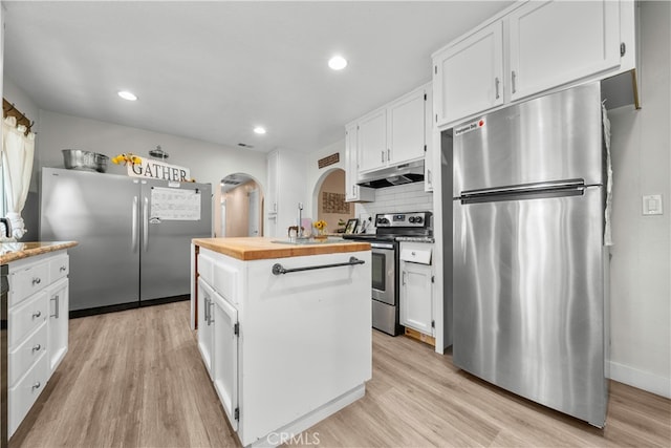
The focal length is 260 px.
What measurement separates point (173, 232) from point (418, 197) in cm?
332

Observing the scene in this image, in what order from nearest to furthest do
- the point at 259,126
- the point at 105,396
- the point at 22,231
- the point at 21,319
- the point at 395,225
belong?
the point at 21,319, the point at 105,396, the point at 22,231, the point at 395,225, the point at 259,126

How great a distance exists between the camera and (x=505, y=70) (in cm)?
175

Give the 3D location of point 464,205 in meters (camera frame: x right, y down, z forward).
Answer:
(0.89, -0.13, 1.79)

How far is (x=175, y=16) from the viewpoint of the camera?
182cm

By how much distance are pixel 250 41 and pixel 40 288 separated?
2.15 m

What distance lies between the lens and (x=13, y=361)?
117 centimetres

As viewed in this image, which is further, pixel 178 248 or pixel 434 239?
pixel 178 248

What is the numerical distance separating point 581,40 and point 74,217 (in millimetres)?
4724

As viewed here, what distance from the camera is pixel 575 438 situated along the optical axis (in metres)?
1.27

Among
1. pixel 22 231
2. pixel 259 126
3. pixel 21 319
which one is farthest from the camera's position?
pixel 259 126

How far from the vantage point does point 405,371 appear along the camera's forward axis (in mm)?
1877

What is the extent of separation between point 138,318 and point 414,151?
3.60 m

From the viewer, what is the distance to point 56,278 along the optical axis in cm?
169

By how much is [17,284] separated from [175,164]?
3.38 m

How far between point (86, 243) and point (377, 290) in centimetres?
342

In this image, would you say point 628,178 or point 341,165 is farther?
point 341,165

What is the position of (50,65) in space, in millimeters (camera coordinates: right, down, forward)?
(-2583, -1436, 2359)

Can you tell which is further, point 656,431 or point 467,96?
point 467,96

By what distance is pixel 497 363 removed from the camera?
5.27ft

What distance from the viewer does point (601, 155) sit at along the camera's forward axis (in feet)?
4.17

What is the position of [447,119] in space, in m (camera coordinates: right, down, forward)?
(0.89, -0.84, 2.07)

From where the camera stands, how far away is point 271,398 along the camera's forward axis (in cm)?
118
